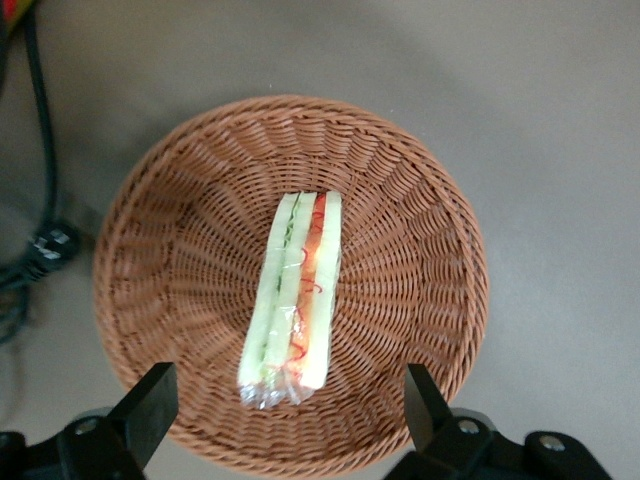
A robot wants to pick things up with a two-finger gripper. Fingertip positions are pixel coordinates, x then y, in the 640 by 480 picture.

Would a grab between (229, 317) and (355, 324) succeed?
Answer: Yes

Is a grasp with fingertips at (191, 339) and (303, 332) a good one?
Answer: No

